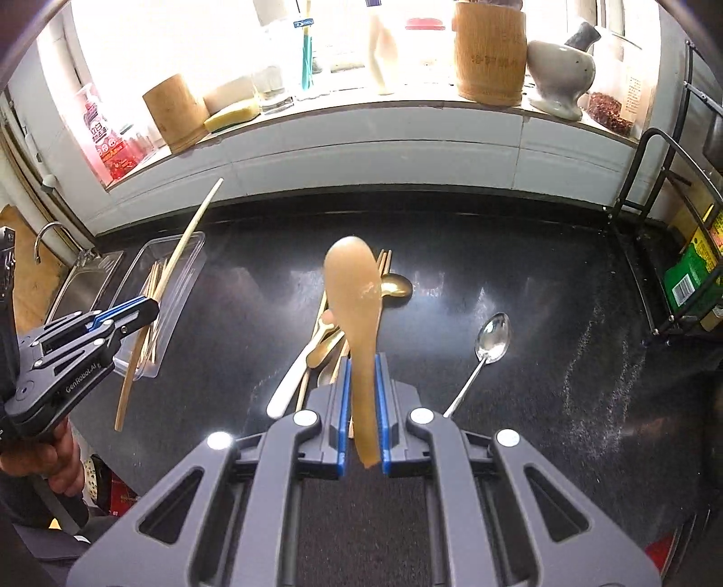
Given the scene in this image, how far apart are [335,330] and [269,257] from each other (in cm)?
17.7

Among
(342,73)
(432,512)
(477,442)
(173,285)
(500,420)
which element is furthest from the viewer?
(173,285)

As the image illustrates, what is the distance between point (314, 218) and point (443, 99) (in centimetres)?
27.5

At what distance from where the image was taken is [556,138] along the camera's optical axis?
263 millimetres

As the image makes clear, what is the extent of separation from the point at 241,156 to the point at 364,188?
0.213 m

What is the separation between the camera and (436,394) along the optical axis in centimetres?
26.2

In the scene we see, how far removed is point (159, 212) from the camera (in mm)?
509

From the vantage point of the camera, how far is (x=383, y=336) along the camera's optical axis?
1.006 feet

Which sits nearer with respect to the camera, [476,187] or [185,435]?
[185,435]

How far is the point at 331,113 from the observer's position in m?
0.313

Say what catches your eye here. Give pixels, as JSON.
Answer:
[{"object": "tan wooden spoon", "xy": [357, 289]}]

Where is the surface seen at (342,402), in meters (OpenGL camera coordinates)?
(-0.007, -0.035, -0.088)

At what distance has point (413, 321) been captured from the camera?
0.312 m

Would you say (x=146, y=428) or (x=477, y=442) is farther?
(x=146, y=428)

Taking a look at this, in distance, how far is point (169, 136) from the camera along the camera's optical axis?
0.329 m

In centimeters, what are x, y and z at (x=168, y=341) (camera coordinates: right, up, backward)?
(-30.5, -6.9, -35.2)

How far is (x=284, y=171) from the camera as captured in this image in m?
0.404

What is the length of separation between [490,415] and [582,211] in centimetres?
35.5
